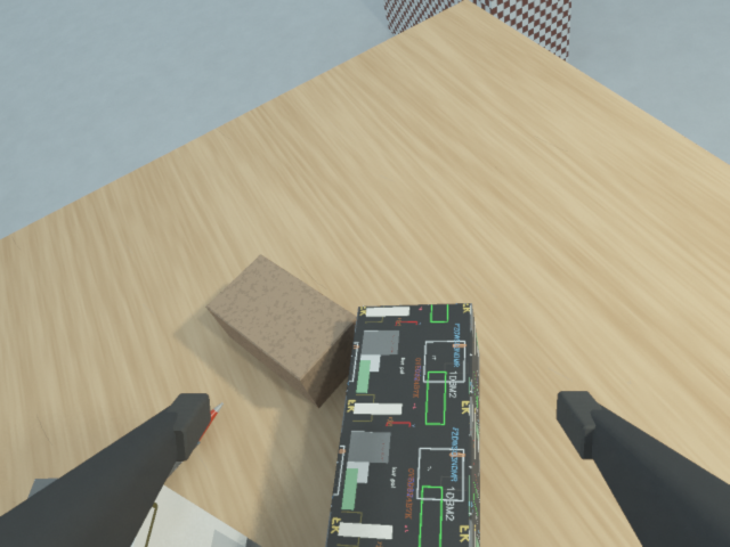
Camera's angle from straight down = 39°
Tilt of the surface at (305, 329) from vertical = 90°
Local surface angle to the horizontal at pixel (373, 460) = 0°
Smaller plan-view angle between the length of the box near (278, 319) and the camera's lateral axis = 42°
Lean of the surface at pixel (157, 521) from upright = 0°
